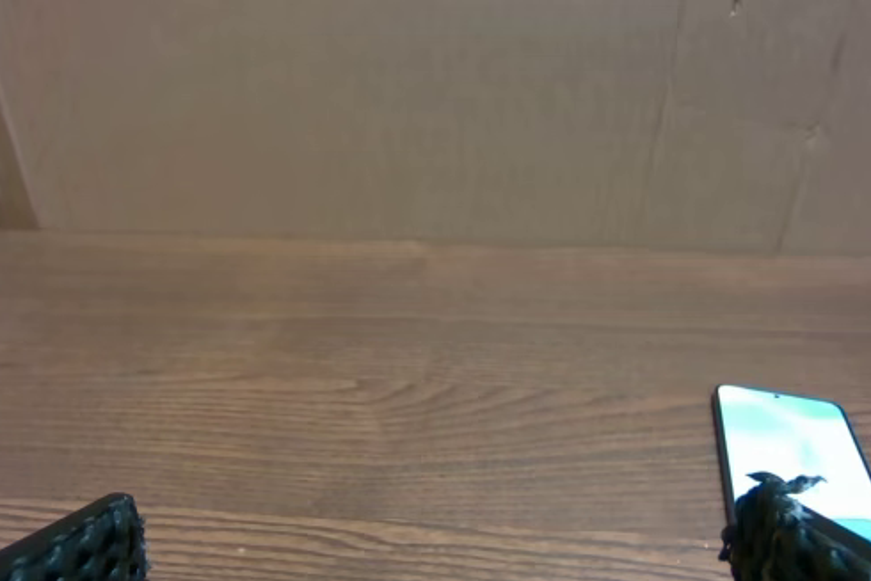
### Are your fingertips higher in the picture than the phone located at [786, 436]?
no

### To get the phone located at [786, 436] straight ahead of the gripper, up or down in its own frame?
down

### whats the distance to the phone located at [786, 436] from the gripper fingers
33.3 centimetres

